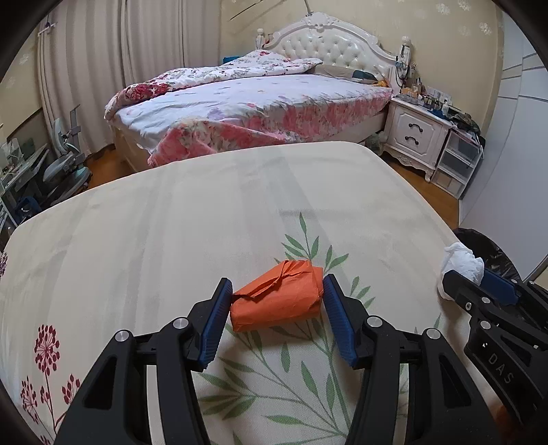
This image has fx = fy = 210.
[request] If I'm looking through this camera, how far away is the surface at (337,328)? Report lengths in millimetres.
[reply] 85 millimetres.
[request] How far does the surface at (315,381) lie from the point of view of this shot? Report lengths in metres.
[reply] 0.097 metres.
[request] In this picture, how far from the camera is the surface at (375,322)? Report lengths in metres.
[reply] 0.071 metres.
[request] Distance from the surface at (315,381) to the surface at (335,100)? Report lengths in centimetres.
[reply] 97.4 centimetres.
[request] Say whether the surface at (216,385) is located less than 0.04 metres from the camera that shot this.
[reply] No.
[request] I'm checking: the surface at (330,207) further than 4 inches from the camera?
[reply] Yes.
